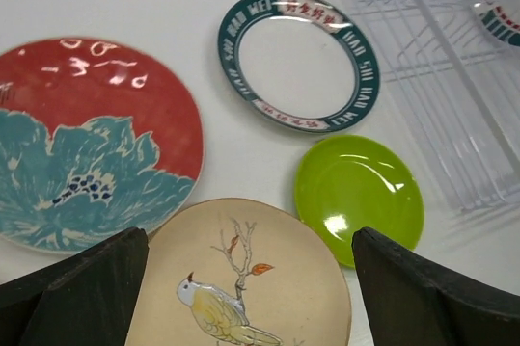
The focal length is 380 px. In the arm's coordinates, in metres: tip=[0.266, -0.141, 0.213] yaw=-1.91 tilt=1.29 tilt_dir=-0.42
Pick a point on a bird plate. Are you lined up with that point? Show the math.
Bird plate: pixel (238, 333)
Spot straight below the gripper: (198, 296)
Gap right in the picture ~ 0.036 m
Gap up in the picture ~ -0.031 m
Picture right, in the arm's axes = (cos(yaw), sin(yaw)) = (cos(-1.91), sin(-1.91)) = (-0.333, -0.943)
Picture up, in the arm's axes = (-sin(yaw), cos(yaw)) = (0.943, -0.333)
Move = gap right * picture right + gap up * picture up = 0.036 * (-0.333, -0.943) + (-0.031) * (0.943, -0.333) = (-0.041, -0.024) m
Target = tip + move = (0.266, -0.141) + (-0.041, -0.024) = (0.225, -0.165) m
Distance to move = sqrt((-0.041)**2 + (-0.024)**2) = 0.048 m
Lined up (within 0.02 m)? 0.048 >= 0.02, so no
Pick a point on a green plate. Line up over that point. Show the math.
Green plate: pixel (354, 186)
Spot straight below the gripper: (198, 296)
Gap right in the picture ~ 0.162 m
Gap up in the picture ~ 0.121 m
Picture right, in the arm's axes = (cos(yaw), sin(yaw)) = (cos(-1.91), sin(-1.91)) = (-0.333, -0.943)
Picture up, in the arm's axes = (-sin(yaw), cos(yaw)) = (0.943, -0.333)
Move = gap right * picture right + gap up * picture up = 0.162 * (-0.333, -0.943) + 0.121 * (0.943, -0.333) = (0.060, -0.193) m
Target = tip + move = (0.266, -0.141) + (0.060, -0.193) = (0.326, -0.334) m
Distance to move = sqrt(0.060**2 + (-0.193)**2) = 0.202 m
Lined up to begin with (within 0.02 m)? 0.202 >= 0.02, so no
